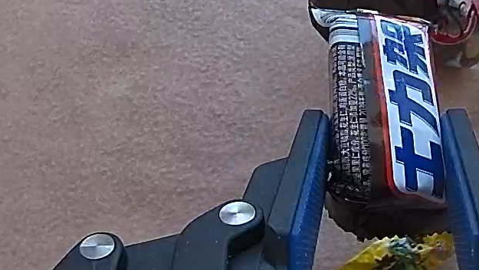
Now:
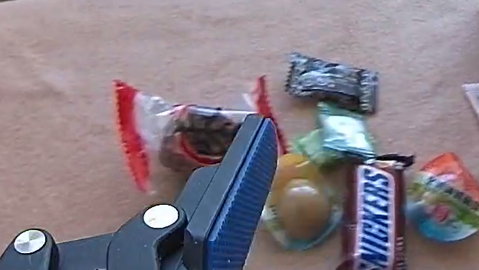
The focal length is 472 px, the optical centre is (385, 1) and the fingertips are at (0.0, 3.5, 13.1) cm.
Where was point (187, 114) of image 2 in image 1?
out of view
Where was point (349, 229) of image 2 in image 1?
out of view
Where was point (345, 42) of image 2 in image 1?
out of view
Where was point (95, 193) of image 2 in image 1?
[300, 78]
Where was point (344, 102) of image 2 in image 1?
out of view
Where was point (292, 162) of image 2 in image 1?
out of view
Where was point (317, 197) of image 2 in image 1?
out of view
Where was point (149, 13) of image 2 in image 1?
out of view
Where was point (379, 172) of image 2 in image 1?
out of view
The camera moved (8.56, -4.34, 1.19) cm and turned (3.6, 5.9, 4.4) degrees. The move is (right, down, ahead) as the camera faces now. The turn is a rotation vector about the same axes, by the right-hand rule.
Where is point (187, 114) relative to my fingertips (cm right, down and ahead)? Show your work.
In image 1: out of view, so can't triangulate
Depth by eye ≈ 19.5 cm
Right of the camera ≈ -8.9 cm
Down from the camera ≈ 5.1 cm
Offset = (right, down, depth) - fingertips = (-8.9, 5.1, 19.5) - (0.0, 3.5, 13.1) = (-8.9, 1.6, 6.4) cm
Between the fingers? no
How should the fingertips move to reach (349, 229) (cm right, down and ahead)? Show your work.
In image 1: out of view, so can't triangulate
Depth by eye ≈ 19.4 cm
Right of the camera ≈ -1.6 cm
Down from the camera ≈ 10.3 cm
Offset = (right, down, depth) - fingertips = (-1.6, 10.3, 19.4) - (0.0, 3.5, 13.1) = (-1.6, 6.8, 6.3) cm
Between the fingers? no
